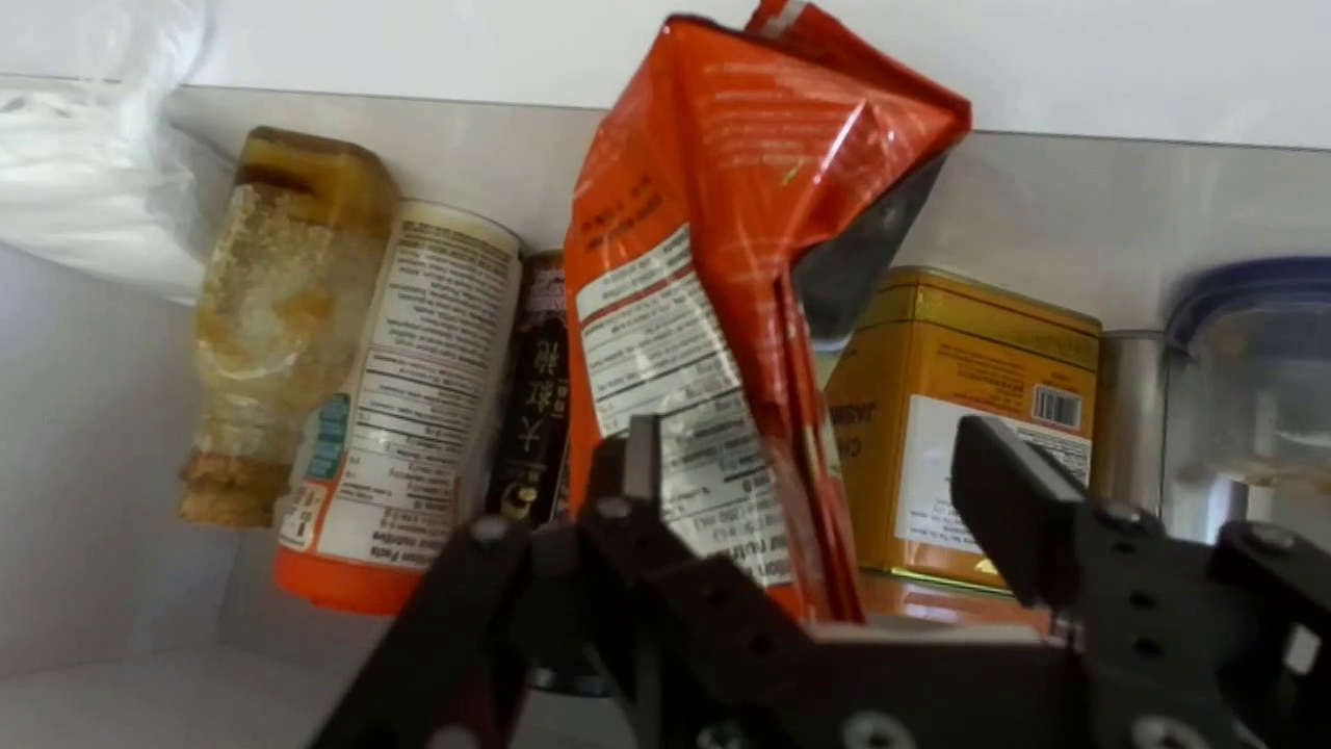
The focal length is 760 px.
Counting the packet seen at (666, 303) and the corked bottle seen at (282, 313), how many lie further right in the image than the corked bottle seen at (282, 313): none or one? one
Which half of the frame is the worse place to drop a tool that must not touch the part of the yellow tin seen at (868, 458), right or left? right
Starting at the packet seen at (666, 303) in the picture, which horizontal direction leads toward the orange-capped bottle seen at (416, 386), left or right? left
